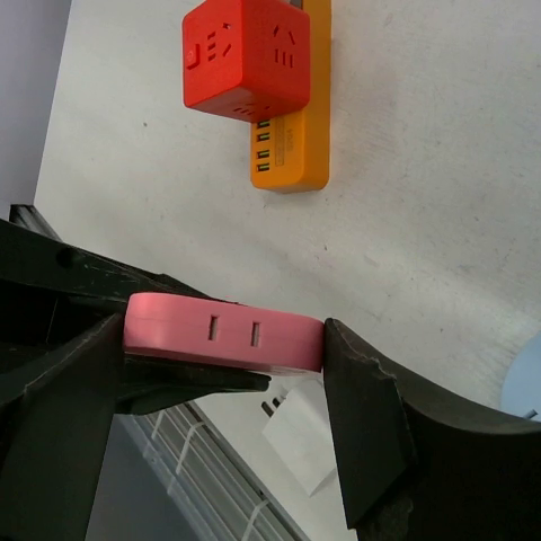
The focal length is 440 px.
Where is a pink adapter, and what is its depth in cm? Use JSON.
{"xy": [177, 327], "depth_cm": 12.7}
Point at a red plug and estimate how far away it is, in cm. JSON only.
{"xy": [247, 47], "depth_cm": 24.5}
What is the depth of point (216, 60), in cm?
25.8
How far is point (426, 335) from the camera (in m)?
0.269
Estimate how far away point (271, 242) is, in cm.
35.5
